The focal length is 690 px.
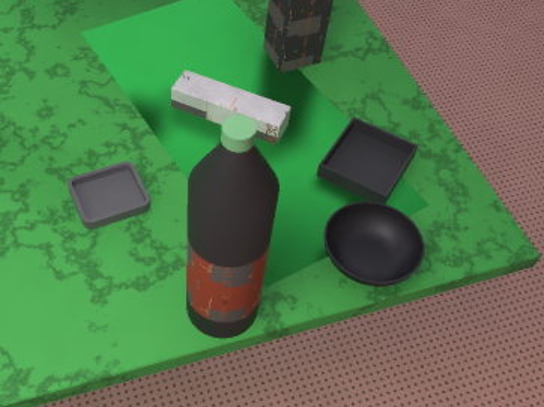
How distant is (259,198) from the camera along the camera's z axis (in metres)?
0.631

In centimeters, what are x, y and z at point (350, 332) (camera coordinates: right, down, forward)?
(19.5, 32.1, 172.1)

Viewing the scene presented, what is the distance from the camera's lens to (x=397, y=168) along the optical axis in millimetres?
1005

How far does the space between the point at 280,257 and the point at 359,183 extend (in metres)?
0.158

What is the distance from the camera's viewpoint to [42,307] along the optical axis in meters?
0.810

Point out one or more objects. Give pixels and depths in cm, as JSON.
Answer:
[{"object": "bottle", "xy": [229, 232], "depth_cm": 64.3}, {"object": "tray", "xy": [367, 161], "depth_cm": 100.8}, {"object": "box", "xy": [227, 102], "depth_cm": 100.4}]

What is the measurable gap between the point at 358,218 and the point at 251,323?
21.1cm

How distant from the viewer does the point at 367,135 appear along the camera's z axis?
1.040 m

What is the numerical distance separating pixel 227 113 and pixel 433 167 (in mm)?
308

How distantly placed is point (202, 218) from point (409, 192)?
1.403 ft

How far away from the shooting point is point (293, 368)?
1644 millimetres

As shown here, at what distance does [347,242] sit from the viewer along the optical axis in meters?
0.913

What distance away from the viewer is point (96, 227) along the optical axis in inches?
34.99

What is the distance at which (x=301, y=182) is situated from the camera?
0.975 meters

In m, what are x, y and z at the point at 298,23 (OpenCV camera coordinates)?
(0.039, -0.271, 1.047)
